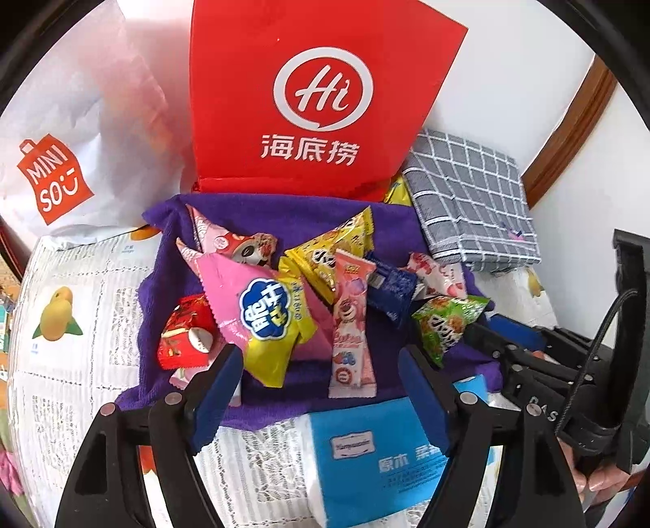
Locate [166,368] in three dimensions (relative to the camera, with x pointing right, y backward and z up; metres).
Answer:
(-0.113, -0.152, -0.064)

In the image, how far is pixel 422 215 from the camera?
27.4 cm

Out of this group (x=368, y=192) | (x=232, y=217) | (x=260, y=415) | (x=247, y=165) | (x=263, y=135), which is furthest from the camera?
(x=368, y=192)

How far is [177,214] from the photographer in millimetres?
211

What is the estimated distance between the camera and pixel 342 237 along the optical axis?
0.717 feet

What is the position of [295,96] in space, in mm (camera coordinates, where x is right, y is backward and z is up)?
(-20, -165, 155)

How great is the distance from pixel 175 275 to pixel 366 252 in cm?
17.9

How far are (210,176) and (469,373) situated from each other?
1.058 ft

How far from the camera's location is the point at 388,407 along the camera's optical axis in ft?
0.48

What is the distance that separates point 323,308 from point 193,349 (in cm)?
11.4

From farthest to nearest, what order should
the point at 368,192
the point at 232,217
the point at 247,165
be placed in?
the point at 368,192 → the point at 232,217 → the point at 247,165

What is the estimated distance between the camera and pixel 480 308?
0.660ft

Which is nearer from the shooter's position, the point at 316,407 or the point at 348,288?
the point at 316,407

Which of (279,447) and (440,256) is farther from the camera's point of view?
(440,256)

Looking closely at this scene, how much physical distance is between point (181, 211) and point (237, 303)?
0.425 ft

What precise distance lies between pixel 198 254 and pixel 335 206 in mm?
158

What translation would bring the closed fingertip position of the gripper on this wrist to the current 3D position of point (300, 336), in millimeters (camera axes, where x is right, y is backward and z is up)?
(-12, -30, 0)

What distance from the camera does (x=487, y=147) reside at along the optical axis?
34.3 cm

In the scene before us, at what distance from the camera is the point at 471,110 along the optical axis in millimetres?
290

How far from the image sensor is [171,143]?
0.20 meters

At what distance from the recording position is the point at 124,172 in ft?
0.52

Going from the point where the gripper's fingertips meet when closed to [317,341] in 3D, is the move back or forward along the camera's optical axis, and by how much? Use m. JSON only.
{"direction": "forward", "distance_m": 0.043}

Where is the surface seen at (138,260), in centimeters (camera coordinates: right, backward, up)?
(-19.1, -21.2, 2.3)

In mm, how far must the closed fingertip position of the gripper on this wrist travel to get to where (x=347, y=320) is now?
65

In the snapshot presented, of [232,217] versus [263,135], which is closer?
[263,135]

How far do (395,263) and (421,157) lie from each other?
170 millimetres

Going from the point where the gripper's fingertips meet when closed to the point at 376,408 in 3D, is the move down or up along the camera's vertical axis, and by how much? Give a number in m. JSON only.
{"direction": "down", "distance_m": 0.047}
